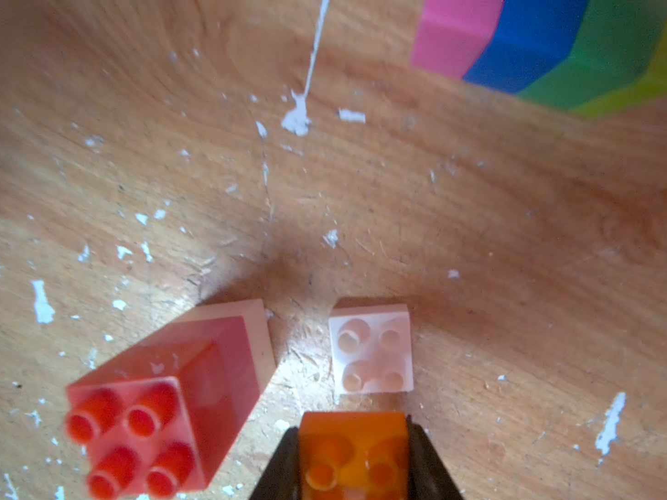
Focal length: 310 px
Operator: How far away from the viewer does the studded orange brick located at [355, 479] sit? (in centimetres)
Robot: about 9 centimetres
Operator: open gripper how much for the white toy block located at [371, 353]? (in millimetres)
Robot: about 32 millimetres
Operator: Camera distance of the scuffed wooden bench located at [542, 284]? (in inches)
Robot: about 5 inches
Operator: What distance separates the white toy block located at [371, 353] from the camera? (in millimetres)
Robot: about 127 millimetres
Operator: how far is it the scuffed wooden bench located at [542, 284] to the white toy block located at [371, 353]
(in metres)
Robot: about 0.07 metres
